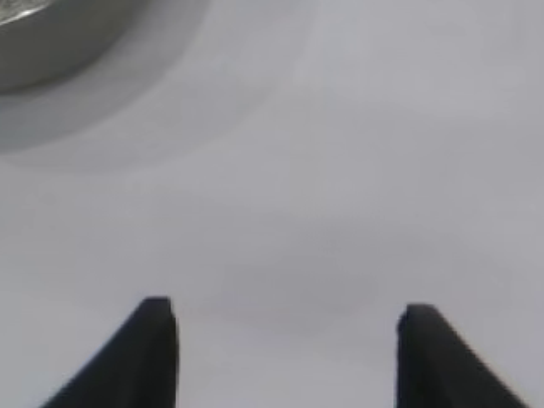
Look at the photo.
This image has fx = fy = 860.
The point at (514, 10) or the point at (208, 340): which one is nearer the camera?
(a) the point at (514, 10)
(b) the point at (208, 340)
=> (b) the point at (208, 340)
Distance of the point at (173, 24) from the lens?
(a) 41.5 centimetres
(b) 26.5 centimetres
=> (a) 41.5 centimetres
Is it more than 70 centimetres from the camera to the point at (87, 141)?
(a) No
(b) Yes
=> (a) No
